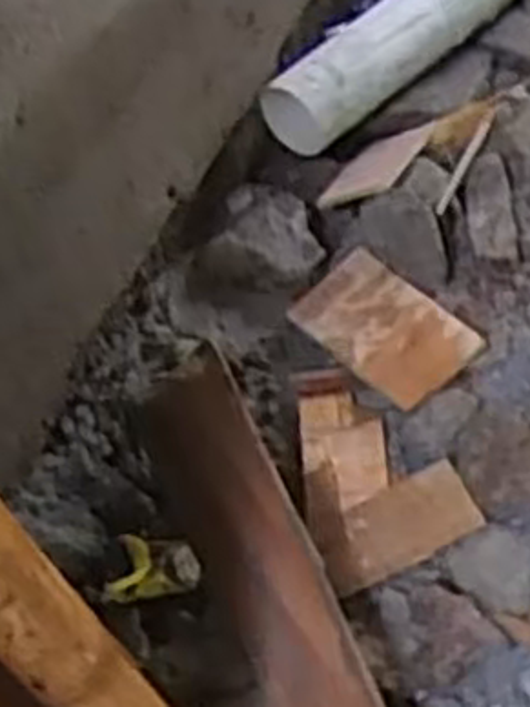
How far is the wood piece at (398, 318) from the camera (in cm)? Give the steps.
Edge pixels: (318, 281), (450, 380)
Actual size ≈ 16.6 cm
Apparent size = sqrt((450 - 318)^2 + (380 - 281)^2) = 165 px
Focal length ≈ 1300 px
Depth = focal length * actual size / apparent size = 1300 * 16.6 / 165 = 130.8 cm
